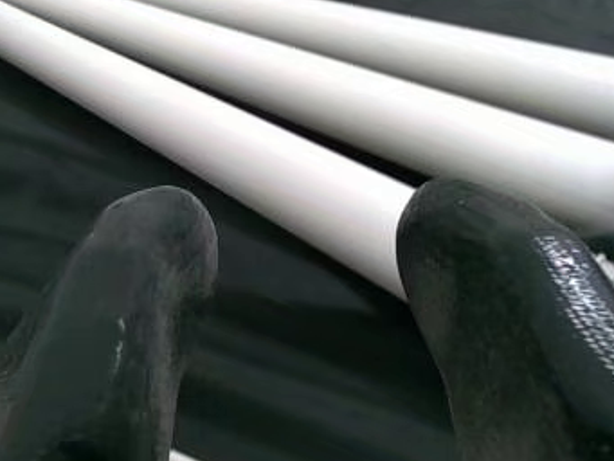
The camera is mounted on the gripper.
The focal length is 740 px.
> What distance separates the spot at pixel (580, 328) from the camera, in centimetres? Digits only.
6.6
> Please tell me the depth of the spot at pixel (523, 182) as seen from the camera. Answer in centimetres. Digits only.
28.9
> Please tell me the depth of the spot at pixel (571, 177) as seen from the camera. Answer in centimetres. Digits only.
27.8
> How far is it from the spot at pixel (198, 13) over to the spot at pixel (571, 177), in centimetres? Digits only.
22.4
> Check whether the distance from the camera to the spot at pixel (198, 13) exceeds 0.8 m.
No.
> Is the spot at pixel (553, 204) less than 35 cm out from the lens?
Yes.
